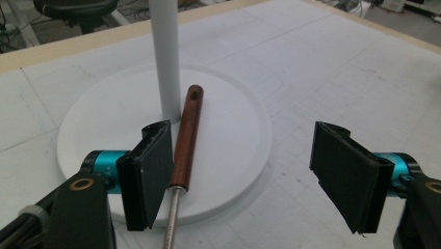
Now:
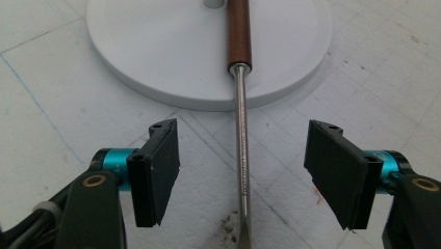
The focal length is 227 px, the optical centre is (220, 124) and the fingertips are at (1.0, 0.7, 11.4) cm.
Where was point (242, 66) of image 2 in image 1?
[179, 189]
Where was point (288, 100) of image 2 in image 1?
[224, 215]
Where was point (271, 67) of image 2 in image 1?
[211, 184]
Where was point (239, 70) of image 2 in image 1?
[176, 192]
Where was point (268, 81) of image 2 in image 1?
[206, 198]
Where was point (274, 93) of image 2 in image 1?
[209, 211]
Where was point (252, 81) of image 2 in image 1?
[189, 199]
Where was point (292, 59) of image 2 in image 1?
[231, 175]
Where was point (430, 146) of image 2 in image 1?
out of view
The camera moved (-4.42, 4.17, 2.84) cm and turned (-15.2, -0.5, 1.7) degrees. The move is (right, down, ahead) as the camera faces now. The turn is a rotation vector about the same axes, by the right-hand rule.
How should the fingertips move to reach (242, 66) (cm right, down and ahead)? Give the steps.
In image 1: (179, 189)
Lens distortion: small
Corrected for the turn = (179, 189) rotated by (15.2, 0.5, -1.7) degrees = (184, 128)
Parallax in y = 128 - 66 = 62 px
Pixels from centre = 128 - 124 = 4 px
Depth = (focal length * move down - pixels from centre * move ahead) / parallax = (227 * 4.17 - 4 * 2.84) / 62 = (946.59 - 11.36) / 62 = 935.23 / 62 = 15.1 cm
Right of the camera = (x - centre x) * depth / focal length = (242 - 220) * 15.1 / 227 = 1.5 cm
Down from the camera = (y - centre y) * depth / focal length = (66 - 124) * 15.1 / 227 = -3.9 cm
From the fingertips = (right, down, depth) - fingertips = (1.5, -3.9, 15.1) - (1.0, 0.7, 11.4) = (0.5, -4.6, 3.7) cm
Between the fingers? no
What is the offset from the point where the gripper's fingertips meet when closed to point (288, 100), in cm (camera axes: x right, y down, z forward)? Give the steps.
In image 1: (224, 215)
Lens distortion: small
Corrected for the turn = (224, 215) rotated by (15.2, 0.5, -1.7) degrees = (227, 150)
Parallax in x = 227 - 288 = -61 px
Pixels from centre = 227 - 220 = 7 px
Depth = (focal length * move right - pixels from centre * move ahead) / parallax = (227 * (-4.42) - 7 * 2.84) / (-61) = (-1003.34 - 19.88) / (-61) = -1023.22 / (-61) = 16.8 cm
Right of the camera = (x - centre x) * depth / focal length = (288 - 220) * 16.8 / 227 = 5.0 cm
Down from the camera = (y - centre y) * depth / focal length = (100 - 124) * 16.8 / 227 = -1.8 cm
From the fingertips = (right, down, depth) - fingertips = (5.0, -1.8, 16.8) - (1.0, 0.7, 11.4) = (4.0, -2.5, 5.4) cm
Between the fingers? no
